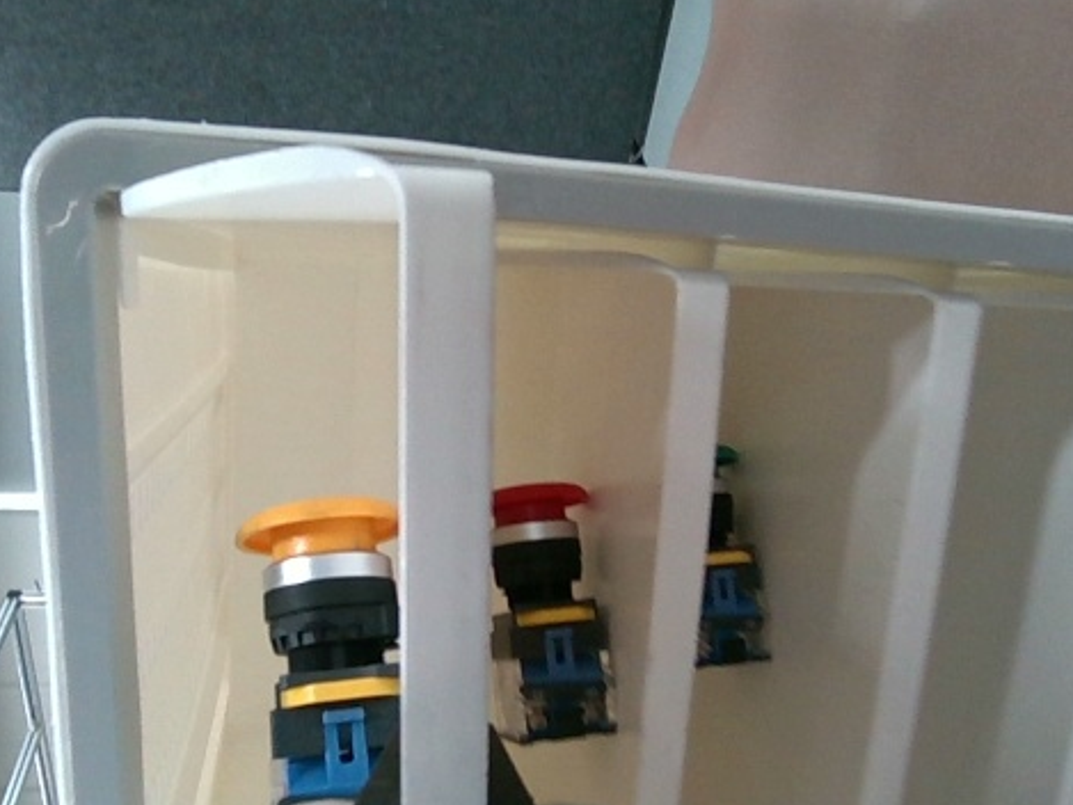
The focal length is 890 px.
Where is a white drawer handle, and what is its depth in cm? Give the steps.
Pixel: (447, 572)
Endpoints: (399, 587), (488, 585)
Size in the image = √((488 - 399)² + (587 - 585)²) = 89 px
Actual size ≈ 1.2 cm
Distance from the camera = focal length × actual size / size in the image = 890 × 1.2 / 89 = 12.0 cm
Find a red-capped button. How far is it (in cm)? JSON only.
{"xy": [545, 620], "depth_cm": 26.4}
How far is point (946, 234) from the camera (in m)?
0.198
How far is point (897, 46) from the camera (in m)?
0.381
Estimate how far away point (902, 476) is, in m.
0.232
